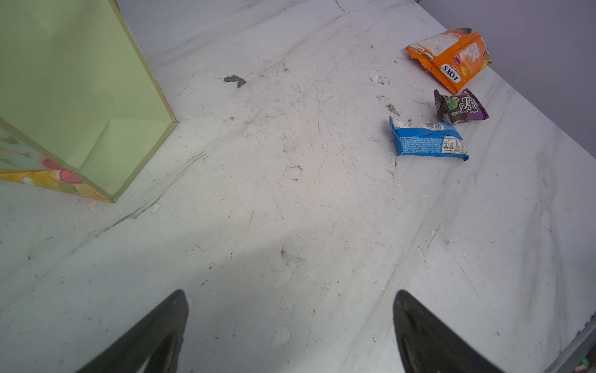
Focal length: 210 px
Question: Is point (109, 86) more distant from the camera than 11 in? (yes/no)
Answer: no

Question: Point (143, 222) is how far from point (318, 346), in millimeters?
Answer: roughly 191 mm

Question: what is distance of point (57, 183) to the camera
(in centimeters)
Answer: Estimated at 16.7 cm.

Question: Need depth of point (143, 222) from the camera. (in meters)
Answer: It's about 0.201 m away.

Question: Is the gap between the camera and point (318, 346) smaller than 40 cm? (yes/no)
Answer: yes

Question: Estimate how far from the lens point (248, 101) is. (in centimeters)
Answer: 29.9 cm or so.

